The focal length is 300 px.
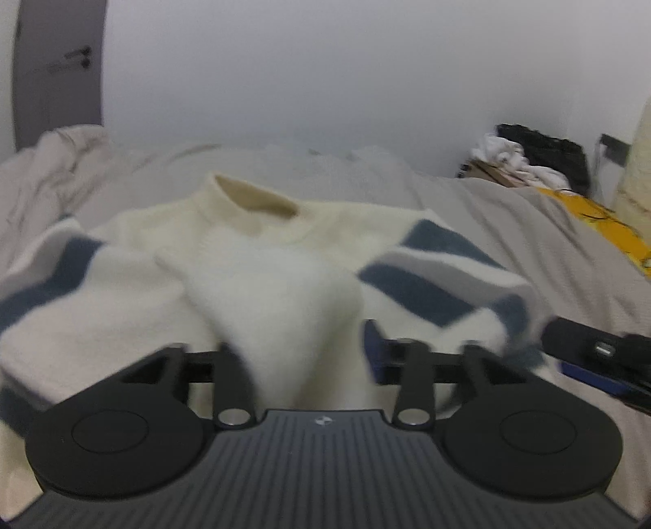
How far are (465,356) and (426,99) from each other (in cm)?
106.8

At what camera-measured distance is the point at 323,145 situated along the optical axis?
1076 millimetres

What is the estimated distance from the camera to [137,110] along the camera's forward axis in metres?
1.055

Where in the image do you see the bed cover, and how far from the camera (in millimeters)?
(507, 228), 457 millimeters

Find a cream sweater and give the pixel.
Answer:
[163, 243]

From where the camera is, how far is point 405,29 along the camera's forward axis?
2.614ft

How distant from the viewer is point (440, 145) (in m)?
1.014

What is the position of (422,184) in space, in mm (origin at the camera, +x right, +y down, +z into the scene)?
(182, -138, 556)

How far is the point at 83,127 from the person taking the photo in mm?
633

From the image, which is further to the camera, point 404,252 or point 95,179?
point 95,179

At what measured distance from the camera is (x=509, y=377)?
0.250 ft

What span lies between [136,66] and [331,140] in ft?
3.098

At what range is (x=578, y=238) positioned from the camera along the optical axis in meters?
0.382

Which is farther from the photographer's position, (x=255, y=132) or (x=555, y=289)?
(x=255, y=132)

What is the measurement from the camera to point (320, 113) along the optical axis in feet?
3.318

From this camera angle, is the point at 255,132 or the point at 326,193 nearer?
the point at 326,193

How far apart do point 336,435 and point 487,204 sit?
59.3 cm

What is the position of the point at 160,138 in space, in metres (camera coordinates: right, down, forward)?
(-0.727, -0.518, 1.118)

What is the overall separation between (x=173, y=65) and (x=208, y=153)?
72.3 centimetres
